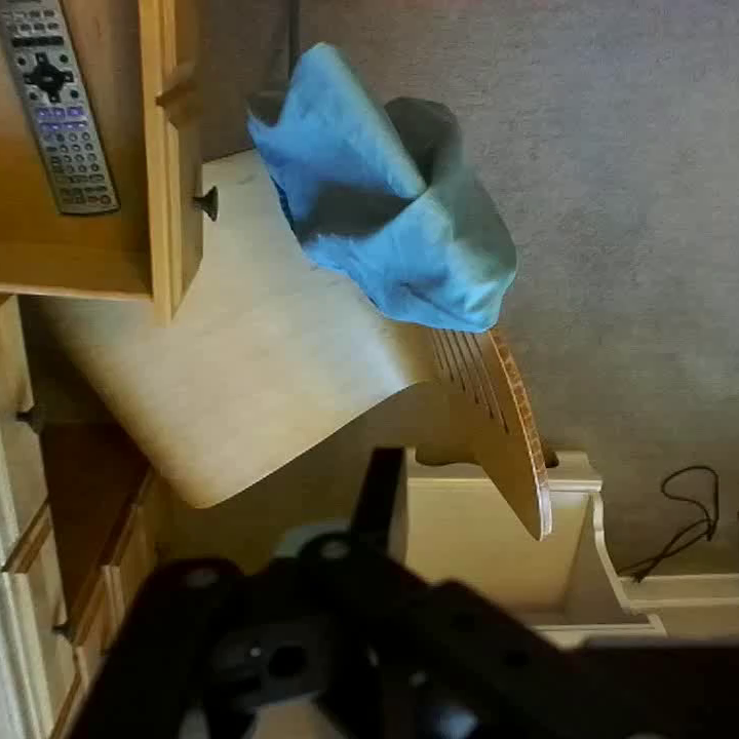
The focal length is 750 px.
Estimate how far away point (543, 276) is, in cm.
147.7
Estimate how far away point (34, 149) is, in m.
0.68
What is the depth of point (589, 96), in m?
1.32
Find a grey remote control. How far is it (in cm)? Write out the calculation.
Position in the image: (55, 114)
Opposite edges: (27, 114), (88, 95)
Span in pixels = sqrt((88 - 27)^2 + (114 - 95)^2) = 64 px
Real span: about 5.4 cm
Depth = focal length * real span / span in pixels = 750 * 5.4 / 64 = 63.3 cm
